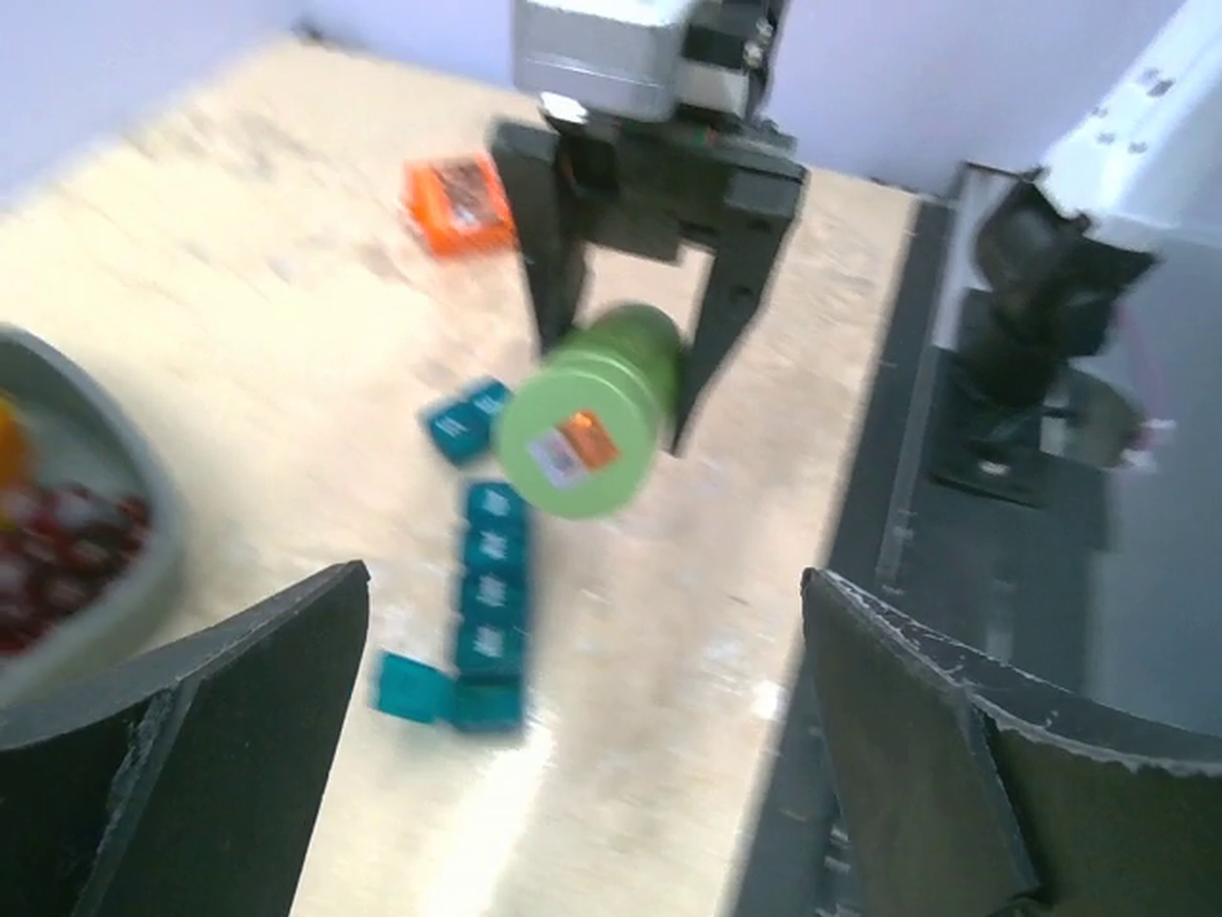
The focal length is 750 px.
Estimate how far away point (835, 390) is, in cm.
52.5
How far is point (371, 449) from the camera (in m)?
0.47
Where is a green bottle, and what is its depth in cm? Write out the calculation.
Location: (579, 430)
Edge pixels: (541, 371), (657, 448)
Size in pixels = √((657 − 541)² + (448 − 371)²) = 139 px
Actual size ≈ 4.2 cm
Depth = focal length × actual size / size in pixels = 750 × 4.2 / 139 = 22.7 cm
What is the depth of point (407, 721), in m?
0.37
